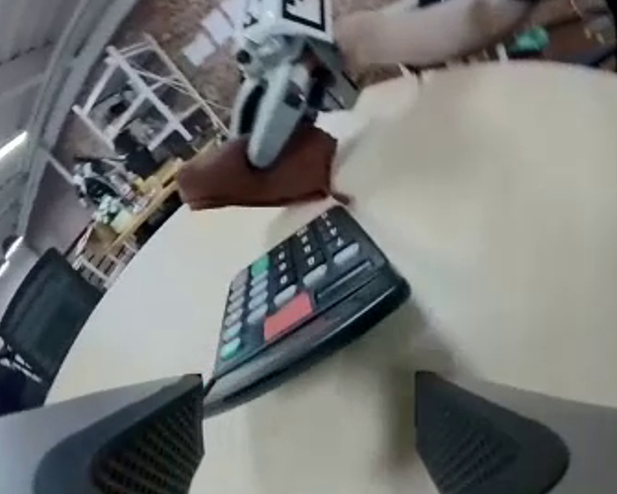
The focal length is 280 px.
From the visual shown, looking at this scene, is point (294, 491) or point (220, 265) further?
point (220, 265)

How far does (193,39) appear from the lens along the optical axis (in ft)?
7.841

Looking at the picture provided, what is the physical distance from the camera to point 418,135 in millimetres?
271

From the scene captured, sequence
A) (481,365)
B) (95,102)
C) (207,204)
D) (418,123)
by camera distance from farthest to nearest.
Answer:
(95,102)
(418,123)
(207,204)
(481,365)

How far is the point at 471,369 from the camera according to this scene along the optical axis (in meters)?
0.108

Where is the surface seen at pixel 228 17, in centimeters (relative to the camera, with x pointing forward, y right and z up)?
(220.5, -79.0, 223.9)

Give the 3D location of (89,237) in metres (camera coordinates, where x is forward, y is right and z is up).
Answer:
(1.294, -1.191, 0.046)

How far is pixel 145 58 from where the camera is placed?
2.474 meters

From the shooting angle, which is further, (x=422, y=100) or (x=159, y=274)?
(x=159, y=274)

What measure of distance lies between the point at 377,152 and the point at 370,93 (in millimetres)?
225

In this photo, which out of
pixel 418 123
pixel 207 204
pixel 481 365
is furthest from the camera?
pixel 418 123

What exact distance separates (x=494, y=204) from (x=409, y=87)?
0.996ft

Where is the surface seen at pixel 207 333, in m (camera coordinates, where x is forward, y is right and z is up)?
(0.273, -0.104, -0.090)

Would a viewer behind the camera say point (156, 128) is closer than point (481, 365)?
No

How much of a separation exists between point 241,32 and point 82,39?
13.526 feet

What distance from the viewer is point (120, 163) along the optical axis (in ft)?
5.515

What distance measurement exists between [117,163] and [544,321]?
2175 mm

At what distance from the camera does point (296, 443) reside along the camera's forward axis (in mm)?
137

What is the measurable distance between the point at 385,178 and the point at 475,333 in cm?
17.1

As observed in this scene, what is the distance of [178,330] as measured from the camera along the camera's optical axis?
12.27 inches

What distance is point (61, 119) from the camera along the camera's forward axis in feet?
10.343

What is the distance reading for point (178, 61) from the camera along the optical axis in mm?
2577

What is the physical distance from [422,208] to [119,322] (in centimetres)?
51.5
